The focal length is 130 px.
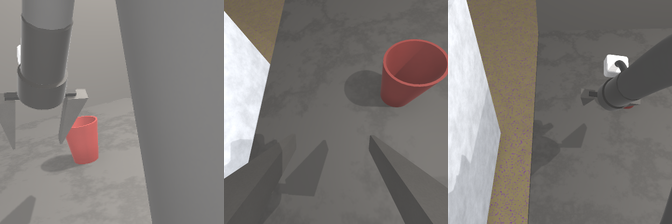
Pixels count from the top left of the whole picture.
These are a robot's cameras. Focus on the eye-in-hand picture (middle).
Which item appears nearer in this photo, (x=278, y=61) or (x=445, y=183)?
(x=445, y=183)

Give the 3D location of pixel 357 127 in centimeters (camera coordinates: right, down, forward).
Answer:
(3.4, 2.6, 21.2)

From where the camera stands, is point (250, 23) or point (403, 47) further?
point (250, 23)

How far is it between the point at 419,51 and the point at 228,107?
56.7cm

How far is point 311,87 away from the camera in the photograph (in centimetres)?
25.4

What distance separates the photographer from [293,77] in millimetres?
271

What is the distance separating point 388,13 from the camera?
0.30m

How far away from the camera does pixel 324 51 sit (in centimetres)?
28.6

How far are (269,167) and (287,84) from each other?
0.746ft

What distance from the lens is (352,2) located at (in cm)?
33.7

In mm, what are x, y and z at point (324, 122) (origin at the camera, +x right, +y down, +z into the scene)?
(-21, 19, 222)

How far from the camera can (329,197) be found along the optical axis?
180 millimetres

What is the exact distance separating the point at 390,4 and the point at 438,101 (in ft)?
0.89

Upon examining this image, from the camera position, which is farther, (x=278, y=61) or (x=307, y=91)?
(x=278, y=61)

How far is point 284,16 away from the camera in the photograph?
36.0 centimetres

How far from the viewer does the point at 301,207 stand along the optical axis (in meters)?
0.18

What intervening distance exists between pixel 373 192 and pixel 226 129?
1.645 ft
